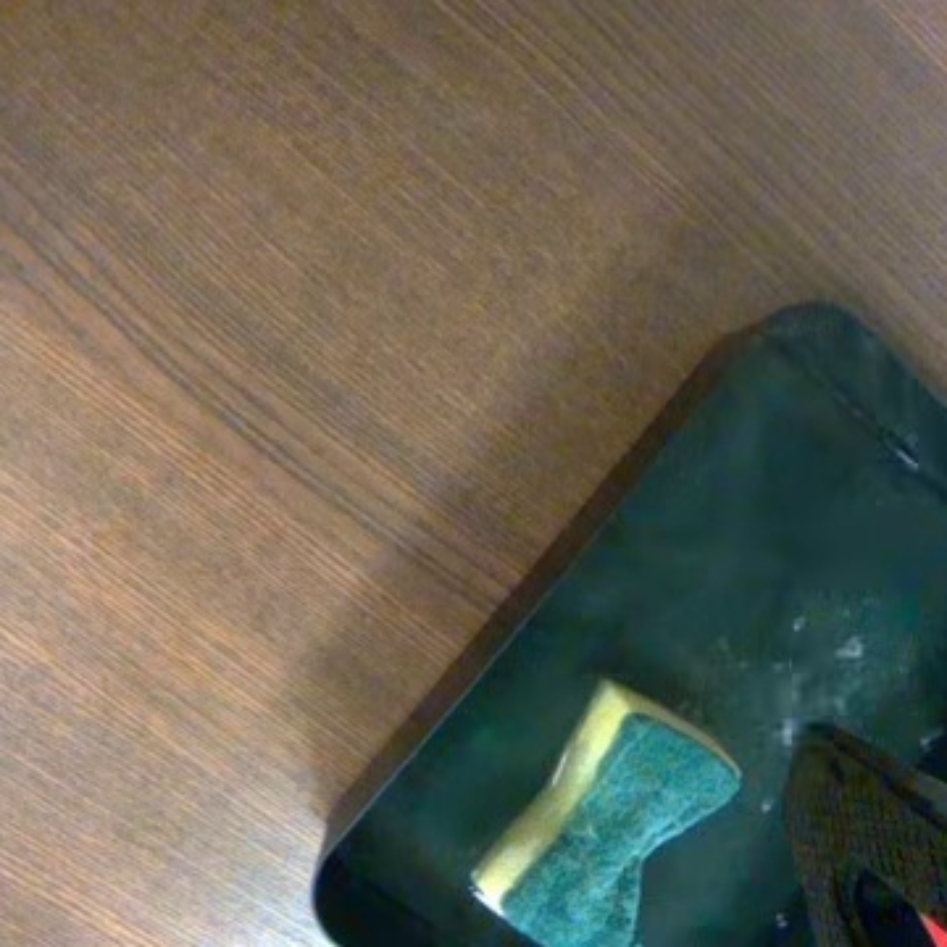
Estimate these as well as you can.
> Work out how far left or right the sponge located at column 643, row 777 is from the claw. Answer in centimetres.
Centering the tool tip on the sponge located at column 643, row 777 calls for a sideways translation of 9.4 centimetres right.
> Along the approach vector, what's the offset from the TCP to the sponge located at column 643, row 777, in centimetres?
The forward offset of the sponge located at column 643, row 777 from the gripper's fingertips along the gripper's axis is 15.1 centimetres.
